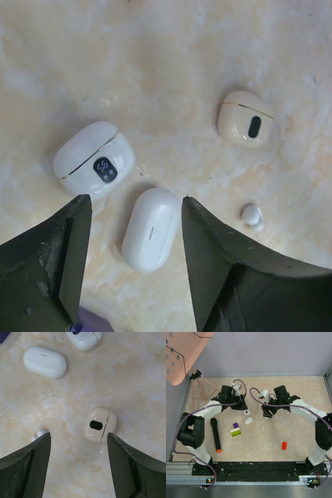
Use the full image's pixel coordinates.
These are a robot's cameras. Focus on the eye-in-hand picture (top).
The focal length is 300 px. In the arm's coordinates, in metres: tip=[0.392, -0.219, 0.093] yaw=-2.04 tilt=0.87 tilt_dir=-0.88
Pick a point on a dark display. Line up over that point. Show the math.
Dark display: at (105, 169)
Where the gripper would land: (97, 187)
Gap right in the image ~ 0.005 m
Gap up in the image ~ 0.012 m
Image right, in the arm's axes = (cos(yaw), sin(yaw)) = (cos(-2.04), sin(-2.04)) = (-0.452, -0.892)
Image up, in the arm's axes = (-sin(yaw), cos(yaw)) = (0.892, -0.452)
Move = gap right * image right + gap up * image up = 0.005 * (-0.452, -0.892) + 0.012 * (0.892, -0.452) = (0.008, -0.010) m
Goal = tip + move = (0.392, -0.219) + (0.008, -0.010) = (0.400, -0.229) m
Length of the move = sqrt(0.008**2 + (-0.010)**2) = 0.013 m
Lined up before the move (within 0.02 m)? 0.013 < 0.02, so yes
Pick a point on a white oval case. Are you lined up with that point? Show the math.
White oval case: at (151, 228)
Where the gripper would land: (97, 187)
Gap right in the image ~ 0.042 m
Gap up in the image ~ -0.034 m
Image right, in the arm's axes = (cos(yaw), sin(yaw)) = (cos(-2.04), sin(-2.04)) = (-0.452, -0.892)
Image up, in the arm's axes = (-sin(yaw), cos(yaw)) = (0.892, -0.452)
Move = gap right * image right + gap up * image up = 0.042 * (-0.452, -0.892) + (-0.034) * (0.892, -0.452) = (-0.049, -0.022) m
Goal = tip + move = (0.392, -0.219) + (-0.049, -0.022) = (0.343, -0.241) m
Length of the move = sqrt((-0.049)**2 + (-0.022)**2) = 0.054 m
Lined up (within 0.02 m)? 0.054 >= 0.02, so no
